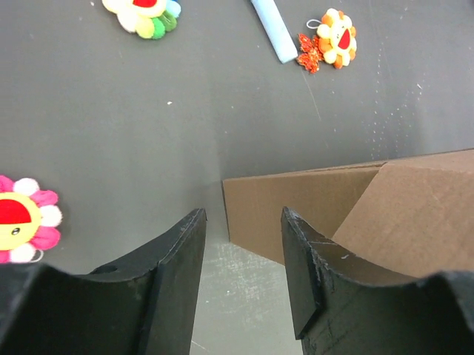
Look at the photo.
Is the box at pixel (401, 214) located on the left relative to the gripper in this image?
Answer:
no
